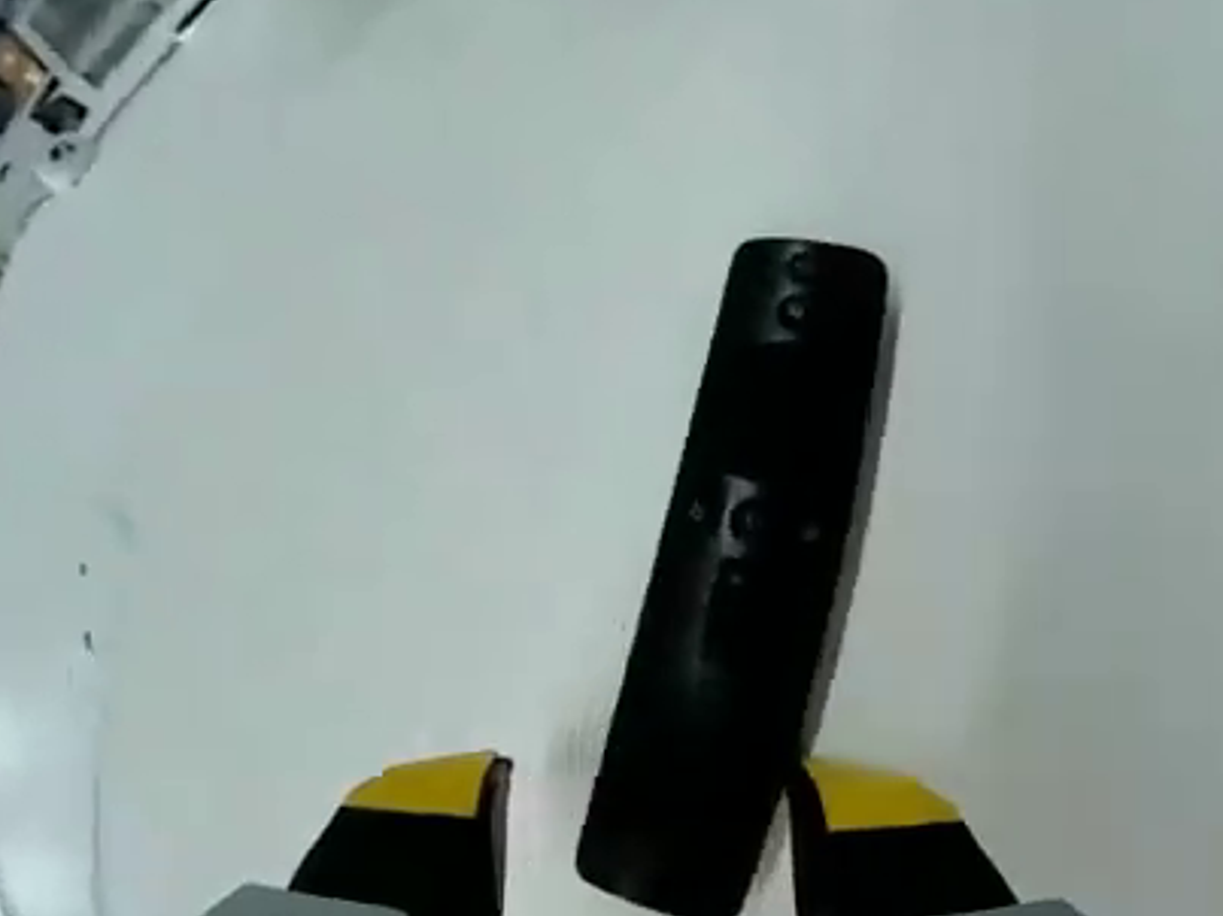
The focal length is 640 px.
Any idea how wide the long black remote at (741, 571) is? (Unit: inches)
~1.6 inches
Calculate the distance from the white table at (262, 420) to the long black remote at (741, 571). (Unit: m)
~0.170 meters
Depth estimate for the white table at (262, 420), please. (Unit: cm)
~19.0 centimeters
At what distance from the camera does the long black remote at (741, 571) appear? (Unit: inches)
~4.8 inches
